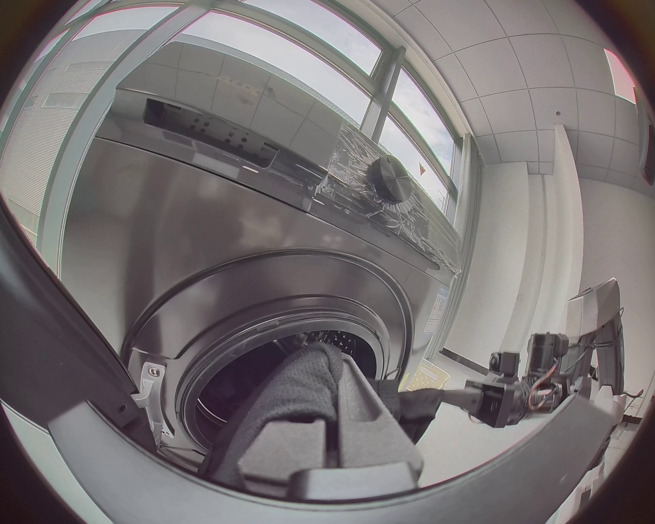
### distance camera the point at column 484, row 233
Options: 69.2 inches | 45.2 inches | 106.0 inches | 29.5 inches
69.2 inches

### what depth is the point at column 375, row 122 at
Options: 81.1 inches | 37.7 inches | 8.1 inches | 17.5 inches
37.7 inches

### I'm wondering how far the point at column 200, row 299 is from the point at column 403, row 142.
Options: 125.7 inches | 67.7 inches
67.7 inches

